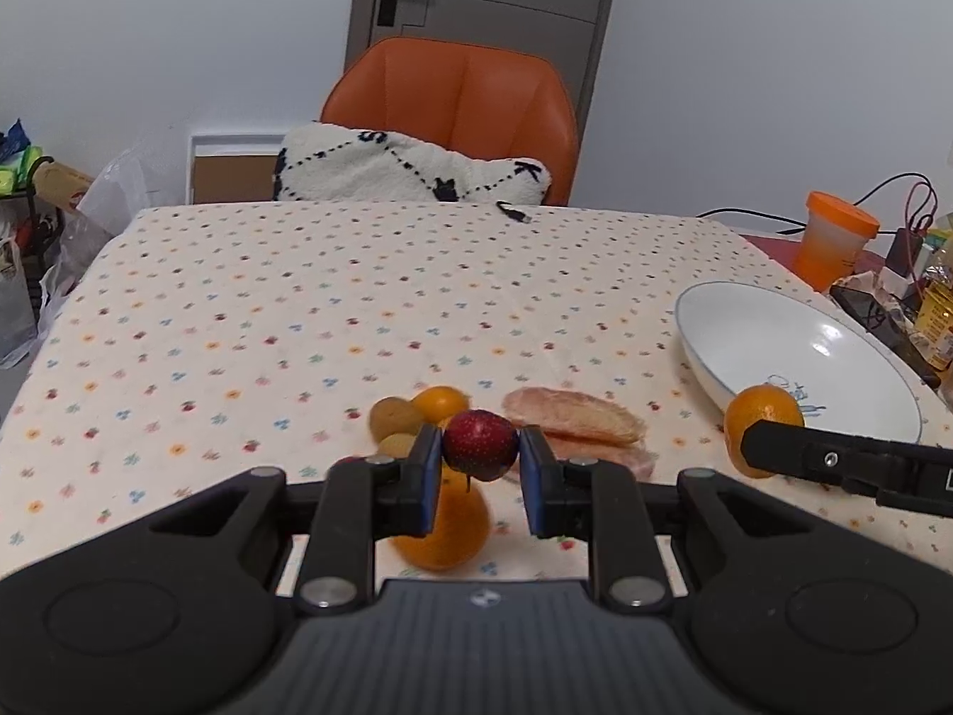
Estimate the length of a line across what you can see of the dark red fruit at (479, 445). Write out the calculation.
True size ≈ 1.9 cm
Endpoints: (468, 475), (493, 412)
Size in pixels = √((493 − 468)² + (475 − 412)²) = 68 px
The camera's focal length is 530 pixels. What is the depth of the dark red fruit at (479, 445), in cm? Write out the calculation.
Distance = focal length × true size ÷ size in pixels = 530 × 1.9 ÷ 68 = 14.8 cm
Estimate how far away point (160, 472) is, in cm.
20.3
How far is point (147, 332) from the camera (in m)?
0.28
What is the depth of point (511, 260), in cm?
46.1
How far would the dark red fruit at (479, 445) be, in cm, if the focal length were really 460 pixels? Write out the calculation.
Distance = focal length × true size ÷ size in pixels = 460 × 1.9 ÷ 68 = 12.9 cm
